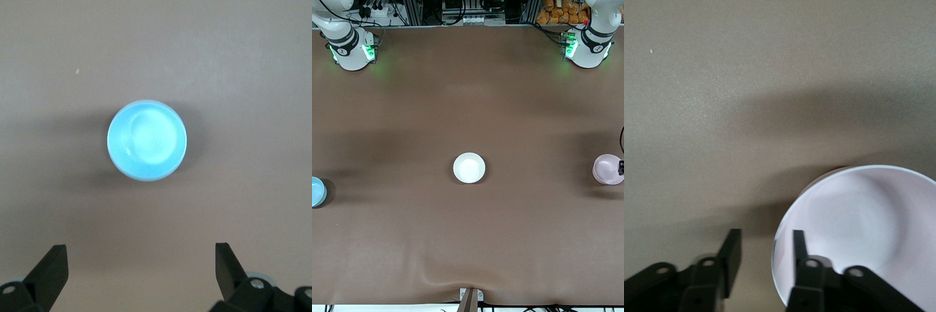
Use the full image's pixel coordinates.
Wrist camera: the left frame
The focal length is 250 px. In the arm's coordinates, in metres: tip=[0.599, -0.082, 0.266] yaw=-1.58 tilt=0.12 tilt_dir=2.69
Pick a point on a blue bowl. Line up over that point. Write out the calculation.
Blue bowl: pixel (146, 140)
Spot straight below the gripper: (158, 156)
Offset right in the picture ~ -0.020 m
Offset up in the picture ~ 0.028 m
Picture right, in the arm's axes = (cos(yaw), sin(yaw)) = (cos(-1.58), sin(-1.58)) = (-0.009, -1.000)
Picture up, in the arm's axes = (-sin(yaw), cos(yaw)) = (1.000, -0.009)
Move = offset right * picture right + offset up * picture up = -0.020 * (-0.009, -1.000) + 0.028 * (1.000, -0.009) = (0.028, 0.020) m
Target = tip + move = (0.599, -0.082) + (0.028, 0.020) = (0.627, -0.062) m
Length of the move = sqrt(0.028**2 + 0.020**2) = 0.034 m
Lined up already (within 0.02 m)? 0.034 >= 0.02, so no
